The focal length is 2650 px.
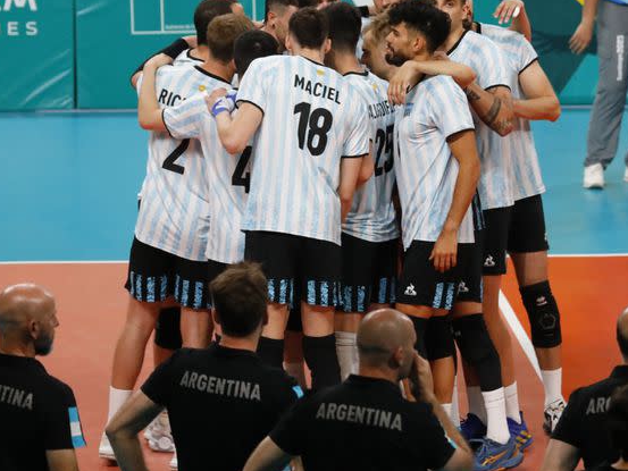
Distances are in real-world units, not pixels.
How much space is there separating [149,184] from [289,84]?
4.22 feet

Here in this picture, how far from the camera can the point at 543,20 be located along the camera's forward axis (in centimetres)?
3442

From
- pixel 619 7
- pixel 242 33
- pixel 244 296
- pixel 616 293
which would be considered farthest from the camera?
pixel 619 7

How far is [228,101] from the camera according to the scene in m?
11.1

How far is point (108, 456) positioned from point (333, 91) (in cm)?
203

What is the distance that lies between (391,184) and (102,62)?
24.2 m

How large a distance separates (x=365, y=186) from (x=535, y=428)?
1777 mm

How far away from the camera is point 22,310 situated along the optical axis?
8.10 meters

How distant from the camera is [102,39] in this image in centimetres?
3579

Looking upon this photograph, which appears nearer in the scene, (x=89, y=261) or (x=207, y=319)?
(x=207, y=319)

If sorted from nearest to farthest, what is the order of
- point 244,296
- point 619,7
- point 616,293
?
point 244,296, point 616,293, point 619,7

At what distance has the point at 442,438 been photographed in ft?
24.4

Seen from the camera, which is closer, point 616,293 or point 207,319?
point 207,319

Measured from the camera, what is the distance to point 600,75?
25366 mm

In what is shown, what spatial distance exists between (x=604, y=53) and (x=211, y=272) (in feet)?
46.8

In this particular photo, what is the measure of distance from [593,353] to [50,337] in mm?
7145

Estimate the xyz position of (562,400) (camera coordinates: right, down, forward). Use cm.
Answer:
(120, 80, 1282)

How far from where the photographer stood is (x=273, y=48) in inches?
453

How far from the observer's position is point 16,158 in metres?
28.9

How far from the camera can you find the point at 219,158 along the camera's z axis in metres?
11.6

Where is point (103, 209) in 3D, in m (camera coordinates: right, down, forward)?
(-1.87, -0.23, 23.65)

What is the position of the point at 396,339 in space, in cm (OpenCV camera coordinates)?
(23, 29, 748)

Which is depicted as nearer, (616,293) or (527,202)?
(527,202)
